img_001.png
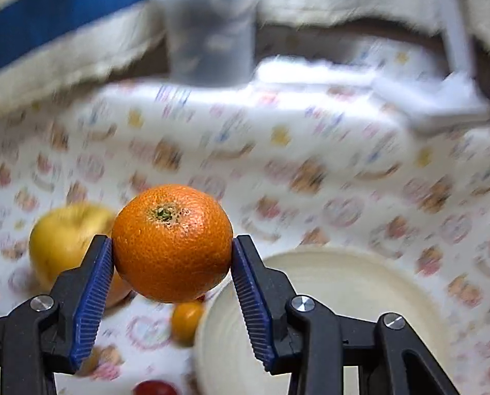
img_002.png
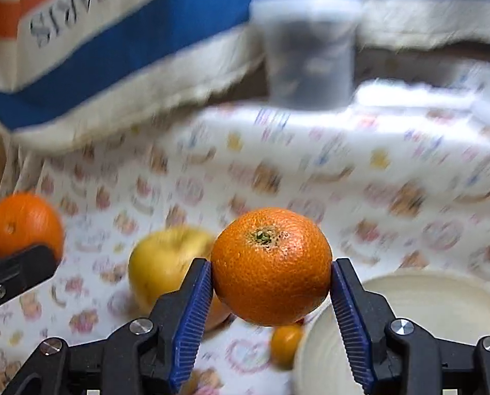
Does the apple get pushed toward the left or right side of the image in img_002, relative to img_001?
Right

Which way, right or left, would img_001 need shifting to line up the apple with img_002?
Right

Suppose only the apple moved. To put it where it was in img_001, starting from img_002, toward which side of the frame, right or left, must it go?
Left

